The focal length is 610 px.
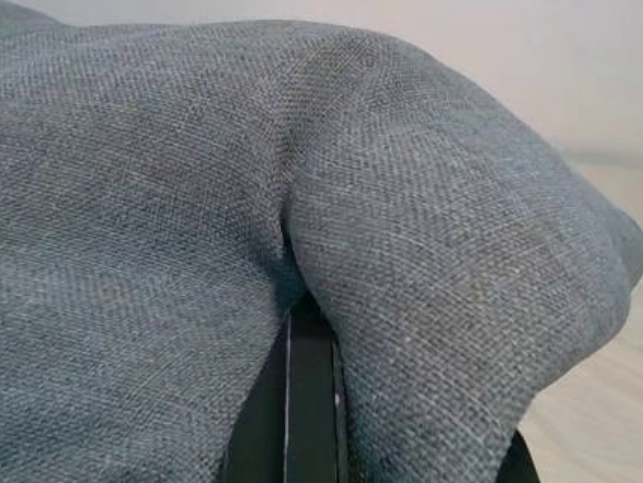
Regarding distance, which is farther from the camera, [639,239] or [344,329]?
[639,239]

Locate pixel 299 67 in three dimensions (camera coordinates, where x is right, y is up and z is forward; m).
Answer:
(-0.004, 0.031, 0.109)

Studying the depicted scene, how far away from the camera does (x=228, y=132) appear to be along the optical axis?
0.106 metres

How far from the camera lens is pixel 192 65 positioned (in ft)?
0.364

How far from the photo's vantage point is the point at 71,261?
10.1cm

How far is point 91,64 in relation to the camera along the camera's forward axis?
11.3cm

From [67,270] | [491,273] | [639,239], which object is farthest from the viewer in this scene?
[639,239]

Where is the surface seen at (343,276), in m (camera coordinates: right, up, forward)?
(0.003, -0.005, 0.085)

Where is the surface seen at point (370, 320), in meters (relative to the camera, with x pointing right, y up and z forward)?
(0.006, -0.010, 0.078)

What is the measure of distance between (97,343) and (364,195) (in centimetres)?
4.6

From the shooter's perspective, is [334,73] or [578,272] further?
[334,73]

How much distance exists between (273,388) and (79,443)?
29 millimetres

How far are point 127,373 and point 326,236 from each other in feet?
0.116

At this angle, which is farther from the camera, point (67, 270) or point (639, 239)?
point (639, 239)

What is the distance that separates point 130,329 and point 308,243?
0.031 m

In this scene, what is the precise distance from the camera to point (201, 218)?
105 millimetres

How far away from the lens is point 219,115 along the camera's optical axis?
107 mm

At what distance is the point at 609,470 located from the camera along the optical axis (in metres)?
0.552

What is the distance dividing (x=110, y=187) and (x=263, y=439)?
0.055 meters

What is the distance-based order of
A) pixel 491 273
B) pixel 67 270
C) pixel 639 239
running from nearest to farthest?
pixel 491 273
pixel 67 270
pixel 639 239

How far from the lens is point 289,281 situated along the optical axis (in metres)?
0.102

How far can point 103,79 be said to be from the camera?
11.1 centimetres

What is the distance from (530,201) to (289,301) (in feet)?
0.133
